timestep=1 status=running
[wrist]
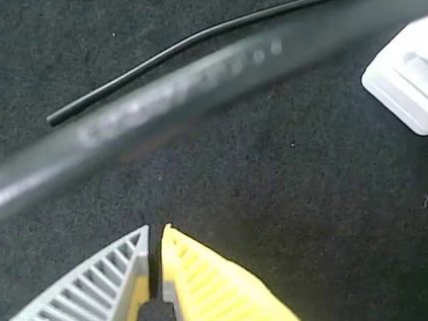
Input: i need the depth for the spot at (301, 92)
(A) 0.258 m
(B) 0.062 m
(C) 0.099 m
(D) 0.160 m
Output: D
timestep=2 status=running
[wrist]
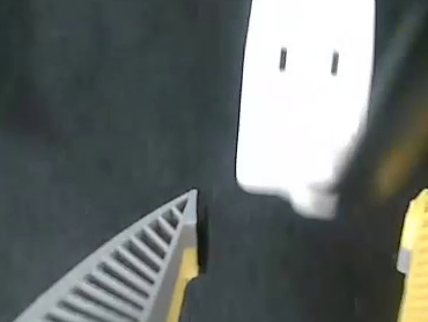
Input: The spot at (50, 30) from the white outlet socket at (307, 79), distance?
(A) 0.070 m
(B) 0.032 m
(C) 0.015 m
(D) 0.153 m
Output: A
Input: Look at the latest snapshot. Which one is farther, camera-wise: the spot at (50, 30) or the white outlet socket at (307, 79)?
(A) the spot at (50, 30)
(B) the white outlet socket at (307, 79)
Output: A
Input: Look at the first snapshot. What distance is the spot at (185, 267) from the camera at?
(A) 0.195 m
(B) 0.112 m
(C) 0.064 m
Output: B
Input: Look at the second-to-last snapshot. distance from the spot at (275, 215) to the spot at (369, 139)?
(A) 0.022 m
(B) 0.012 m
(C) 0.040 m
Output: C
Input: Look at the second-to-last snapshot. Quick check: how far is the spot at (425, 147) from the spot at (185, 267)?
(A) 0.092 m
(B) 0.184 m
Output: A
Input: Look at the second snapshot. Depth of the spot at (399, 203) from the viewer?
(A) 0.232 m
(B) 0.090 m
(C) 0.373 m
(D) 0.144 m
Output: D
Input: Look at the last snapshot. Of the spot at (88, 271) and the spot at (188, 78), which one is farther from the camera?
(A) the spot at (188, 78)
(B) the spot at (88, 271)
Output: A
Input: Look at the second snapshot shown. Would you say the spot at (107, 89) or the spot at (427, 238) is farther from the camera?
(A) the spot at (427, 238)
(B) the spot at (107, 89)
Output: B
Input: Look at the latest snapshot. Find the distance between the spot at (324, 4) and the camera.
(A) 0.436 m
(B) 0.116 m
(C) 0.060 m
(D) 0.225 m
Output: B
